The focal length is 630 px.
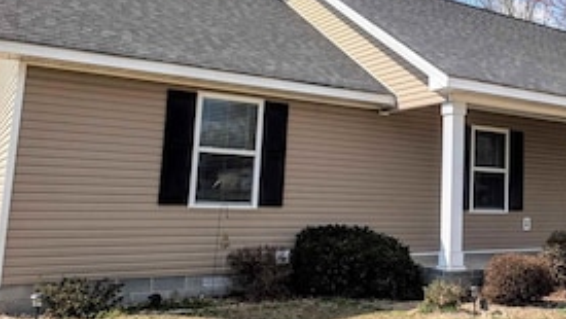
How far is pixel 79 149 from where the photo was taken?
8403 mm

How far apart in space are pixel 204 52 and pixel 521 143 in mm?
5988

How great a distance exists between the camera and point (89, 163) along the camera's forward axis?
8.44m

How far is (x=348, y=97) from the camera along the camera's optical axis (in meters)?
9.61

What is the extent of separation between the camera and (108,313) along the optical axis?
8.00 metres

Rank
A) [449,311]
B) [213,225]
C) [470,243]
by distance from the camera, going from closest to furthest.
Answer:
1. [449,311]
2. [213,225]
3. [470,243]

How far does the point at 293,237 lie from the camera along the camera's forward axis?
9.52 meters

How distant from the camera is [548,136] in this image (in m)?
11.5

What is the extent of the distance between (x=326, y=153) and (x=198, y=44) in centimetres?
244

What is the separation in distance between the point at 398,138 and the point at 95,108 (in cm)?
457

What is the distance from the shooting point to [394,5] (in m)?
11.9

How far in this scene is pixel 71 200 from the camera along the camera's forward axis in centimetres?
835

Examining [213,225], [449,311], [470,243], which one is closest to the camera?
[449,311]

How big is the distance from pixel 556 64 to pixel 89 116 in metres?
8.16

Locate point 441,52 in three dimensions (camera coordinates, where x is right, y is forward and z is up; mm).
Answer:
(2407, 9309, 1631)

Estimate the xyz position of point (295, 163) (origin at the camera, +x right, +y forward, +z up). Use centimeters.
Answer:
(22, 957, -5)

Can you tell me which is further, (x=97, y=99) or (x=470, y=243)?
(x=470, y=243)

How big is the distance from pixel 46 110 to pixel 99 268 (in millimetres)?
2004

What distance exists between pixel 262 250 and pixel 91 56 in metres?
3.36

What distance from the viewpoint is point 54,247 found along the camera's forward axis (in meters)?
8.28

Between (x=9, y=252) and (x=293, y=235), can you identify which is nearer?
(x=9, y=252)

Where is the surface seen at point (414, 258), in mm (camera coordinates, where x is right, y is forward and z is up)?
(2167, 10280, -1622)

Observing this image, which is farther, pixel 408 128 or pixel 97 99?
pixel 408 128
